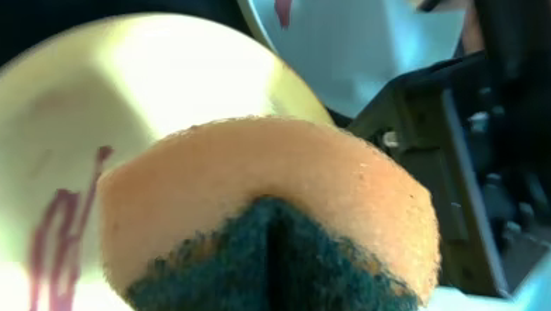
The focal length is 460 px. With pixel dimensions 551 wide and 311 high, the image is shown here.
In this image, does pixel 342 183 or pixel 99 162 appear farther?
pixel 99 162

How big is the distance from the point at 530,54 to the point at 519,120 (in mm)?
24

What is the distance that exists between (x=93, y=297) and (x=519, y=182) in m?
0.138

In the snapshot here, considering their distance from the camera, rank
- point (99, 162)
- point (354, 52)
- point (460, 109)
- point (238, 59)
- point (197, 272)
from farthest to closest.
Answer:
point (354, 52) → point (238, 59) → point (99, 162) → point (460, 109) → point (197, 272)

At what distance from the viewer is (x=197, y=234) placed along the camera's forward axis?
0.061 m

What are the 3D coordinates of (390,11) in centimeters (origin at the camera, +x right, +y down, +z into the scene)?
(6.7, -8.4, 26.5)

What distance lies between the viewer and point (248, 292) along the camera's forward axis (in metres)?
0.060

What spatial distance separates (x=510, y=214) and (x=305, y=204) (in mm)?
94

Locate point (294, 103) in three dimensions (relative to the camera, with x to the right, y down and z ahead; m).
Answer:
(0.008, -0.023, 0.201)

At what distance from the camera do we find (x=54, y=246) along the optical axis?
14.4 centimetres

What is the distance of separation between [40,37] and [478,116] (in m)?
0.137

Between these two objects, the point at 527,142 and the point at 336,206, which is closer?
the point at 336,206

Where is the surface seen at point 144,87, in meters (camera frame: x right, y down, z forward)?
(-0.049, -0.025, 0.168)

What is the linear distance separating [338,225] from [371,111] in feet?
0.360

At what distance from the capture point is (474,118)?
124mm

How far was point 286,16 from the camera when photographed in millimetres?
221

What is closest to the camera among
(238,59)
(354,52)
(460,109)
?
(460,109)

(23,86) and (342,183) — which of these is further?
(23,86)

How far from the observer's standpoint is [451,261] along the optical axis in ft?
0.434

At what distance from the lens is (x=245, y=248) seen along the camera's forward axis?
6.0 centimetres

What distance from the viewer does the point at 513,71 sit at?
0.133 metres

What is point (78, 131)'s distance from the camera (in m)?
0.151

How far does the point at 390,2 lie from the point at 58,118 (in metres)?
0.197
